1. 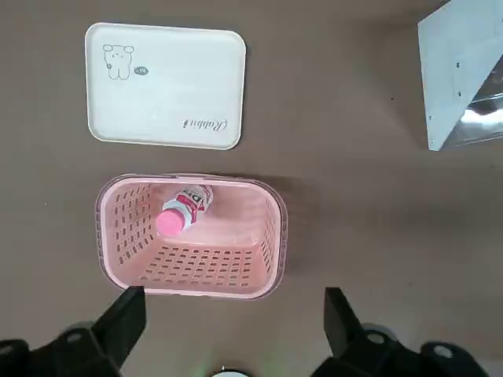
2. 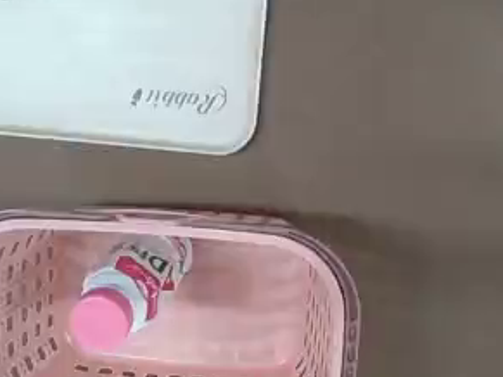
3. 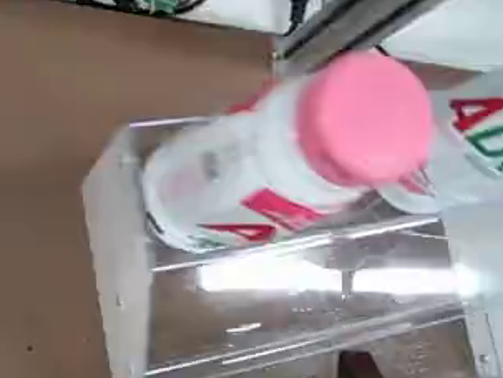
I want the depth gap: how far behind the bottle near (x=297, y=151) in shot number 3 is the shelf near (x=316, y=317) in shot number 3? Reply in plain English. The depth offset of the shelf near (x=316, y=317) in shot number 3 relative to the bottle near (x=297, y=151) in shot number 3 is 28.1 cm.
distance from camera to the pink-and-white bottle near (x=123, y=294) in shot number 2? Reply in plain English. The distance from the camera to the pink-and-white bottle near (x=123, y=294) in shot number 2 is 45.6 cm.
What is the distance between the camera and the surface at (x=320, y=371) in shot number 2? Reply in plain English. As far as I can tell, the surface at (x=320, y=371) in shot number 2 is 52.1 cm from the camera.
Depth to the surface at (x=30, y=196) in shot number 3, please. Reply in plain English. The distance between the lens and the surface at (x=30, y=196) in shot number 3 is 52.3 cm.
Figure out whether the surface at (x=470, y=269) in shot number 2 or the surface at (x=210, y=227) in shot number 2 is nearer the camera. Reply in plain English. Comparing the surface at (x=210, y=227) in shot number 2 and the surface at (x=470, y=269) in shot number 2, the smaller distance from the camera belongs to the surface at (x=210, y=227) in shot number 2.
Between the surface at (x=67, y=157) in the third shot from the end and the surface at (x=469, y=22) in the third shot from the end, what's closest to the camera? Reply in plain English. When the surface at (x=67, y=157) in the third shot from the end and the surface at (x=469, y=22) in the third shot from the end are compared by distance to the camera, the closer is the surface at (x=469, y=22) in the third shot from the end.
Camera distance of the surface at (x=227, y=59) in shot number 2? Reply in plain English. From where the picture was taken, the surface at (x=227, y=59) in shot number 2 is about 61.0 cm away.
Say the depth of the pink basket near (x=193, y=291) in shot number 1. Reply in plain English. The depth at the pink basket near (x=193, y=291) in shot number 1 is 50.9 cm.
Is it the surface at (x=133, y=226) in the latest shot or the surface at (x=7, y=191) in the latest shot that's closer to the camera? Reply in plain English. Between the surface at (x=133, y=226) in the latest shot and the surface at (x=7, y=191) in the latest shot, the one that comes first in depth is the surface at (x=133, y=226) in the latest shot.
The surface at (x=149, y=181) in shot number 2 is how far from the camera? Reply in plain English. The z-distance from the camera to the surface at (x=149, y=181) in shot number 2 is 63.3 cm.
